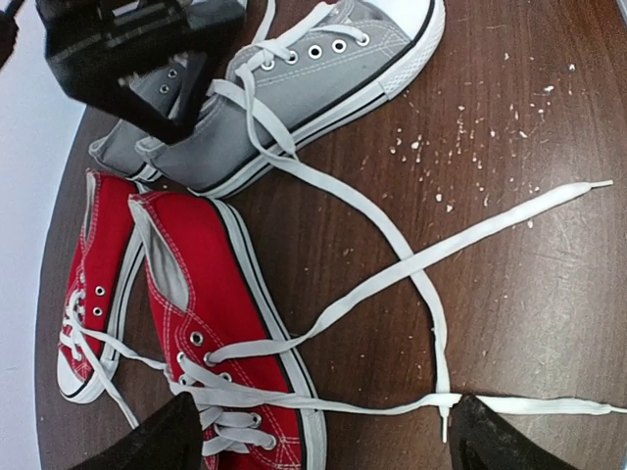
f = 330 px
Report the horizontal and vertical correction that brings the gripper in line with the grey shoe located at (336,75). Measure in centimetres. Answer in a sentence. Relative to where the gripper currently aims, the grey shoe located at (336,75) lies 0.7cm to the right and 10.7cm up.
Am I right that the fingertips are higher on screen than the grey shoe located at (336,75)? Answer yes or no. No.
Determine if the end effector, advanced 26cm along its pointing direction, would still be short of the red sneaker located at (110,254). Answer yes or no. No.
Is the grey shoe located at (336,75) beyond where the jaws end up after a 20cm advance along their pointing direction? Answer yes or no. No.
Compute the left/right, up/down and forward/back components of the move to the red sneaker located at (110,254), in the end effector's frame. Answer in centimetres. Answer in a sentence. The TCP reaches the red sneaker located at (110,254) after a tool-frame translation of 18.9cm to the left, 2.3cm down and 15.9cm forward.
